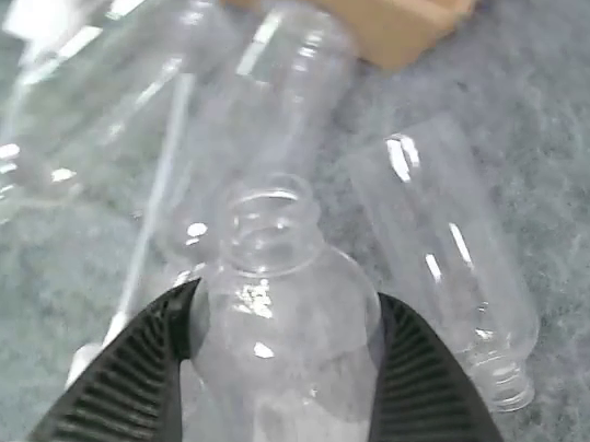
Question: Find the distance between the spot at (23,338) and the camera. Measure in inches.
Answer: The spot at (23,338) sits about 7.5 inches away.

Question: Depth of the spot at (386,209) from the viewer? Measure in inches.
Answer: 7.9 inches.

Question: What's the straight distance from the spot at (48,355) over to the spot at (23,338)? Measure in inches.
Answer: approx 0.5 inches

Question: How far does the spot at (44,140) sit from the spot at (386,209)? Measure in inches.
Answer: Straight line: 5.4 inches.

